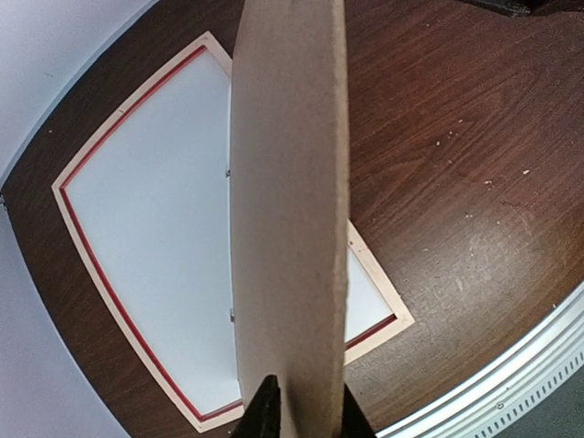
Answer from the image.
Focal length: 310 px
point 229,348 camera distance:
359 millimeters
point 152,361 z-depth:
369 millimeters
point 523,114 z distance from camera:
303 millimeters
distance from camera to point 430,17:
318 millimeters
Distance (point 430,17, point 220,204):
361 millimeters
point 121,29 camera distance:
390 millimeters
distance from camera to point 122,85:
385 millimeters
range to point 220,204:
356 millimeters
